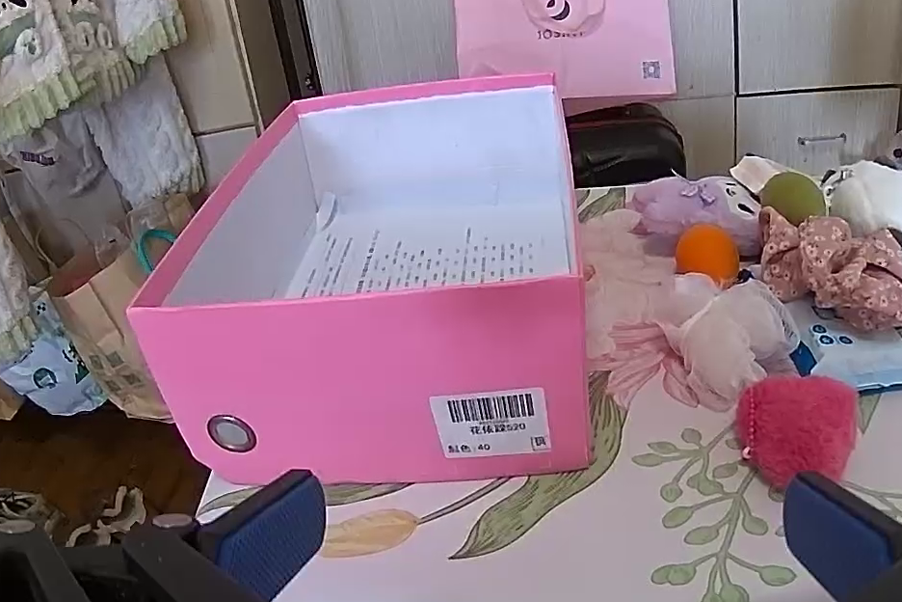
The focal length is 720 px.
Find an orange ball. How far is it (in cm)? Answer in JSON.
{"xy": [707, 251], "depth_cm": 43.8}
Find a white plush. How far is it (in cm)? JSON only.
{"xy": [867, 194], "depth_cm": 42.5}
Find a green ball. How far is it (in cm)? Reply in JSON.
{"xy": [792, 194], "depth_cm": 43.0}
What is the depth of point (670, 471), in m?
0.333
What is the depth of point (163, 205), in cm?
117.1
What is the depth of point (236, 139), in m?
1.270
